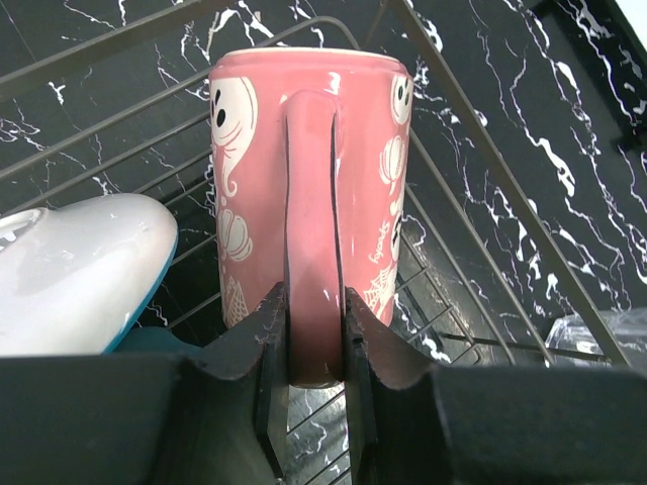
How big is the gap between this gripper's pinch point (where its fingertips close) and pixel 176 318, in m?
0.133

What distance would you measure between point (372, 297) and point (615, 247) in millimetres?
273

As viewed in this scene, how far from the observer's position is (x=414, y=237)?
284mm

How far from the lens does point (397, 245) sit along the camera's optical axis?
17.1cm

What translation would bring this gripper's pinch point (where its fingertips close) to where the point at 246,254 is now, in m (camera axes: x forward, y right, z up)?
(0.003, -0.028, 0.016)

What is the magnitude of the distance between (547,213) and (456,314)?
0.378 feet

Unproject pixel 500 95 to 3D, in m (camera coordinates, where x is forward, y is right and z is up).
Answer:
(0.315, 0.142, 0.122)

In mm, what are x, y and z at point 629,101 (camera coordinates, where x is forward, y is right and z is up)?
(343, 268, 128)

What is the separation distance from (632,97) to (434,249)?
24.1 centimetres

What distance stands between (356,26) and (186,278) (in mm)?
221

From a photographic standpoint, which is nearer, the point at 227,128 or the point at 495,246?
the point at 227,128

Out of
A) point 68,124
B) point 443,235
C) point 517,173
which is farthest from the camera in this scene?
point 517,173

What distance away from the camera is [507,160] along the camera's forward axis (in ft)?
1.013

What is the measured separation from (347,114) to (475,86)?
0.225 m

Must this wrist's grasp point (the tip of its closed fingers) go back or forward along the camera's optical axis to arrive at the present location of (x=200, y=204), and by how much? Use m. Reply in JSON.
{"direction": "forward", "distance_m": 0.105}

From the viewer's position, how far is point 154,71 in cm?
25.8

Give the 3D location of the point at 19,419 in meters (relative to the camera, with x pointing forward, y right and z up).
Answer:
(0.031, -0.024, -0.014)

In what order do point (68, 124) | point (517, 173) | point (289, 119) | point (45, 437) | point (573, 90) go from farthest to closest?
point (573, 90)
point (517, 173)
point (68, 124)
point (289, 119)
point (45, 437)

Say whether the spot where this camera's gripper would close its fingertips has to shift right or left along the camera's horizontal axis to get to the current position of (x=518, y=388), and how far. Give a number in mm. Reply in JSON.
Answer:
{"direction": "right", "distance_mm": 18}

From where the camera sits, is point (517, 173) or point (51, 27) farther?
point (517, 173)

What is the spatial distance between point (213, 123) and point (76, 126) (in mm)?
149

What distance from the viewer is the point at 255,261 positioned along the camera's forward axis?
0.494 ft

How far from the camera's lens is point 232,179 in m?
0.147

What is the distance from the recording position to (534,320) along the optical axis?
0.298m

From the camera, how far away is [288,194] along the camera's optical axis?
0.402ft

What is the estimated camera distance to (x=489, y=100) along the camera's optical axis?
1.024 feet

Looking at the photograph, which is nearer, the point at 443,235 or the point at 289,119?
the point at 289,119
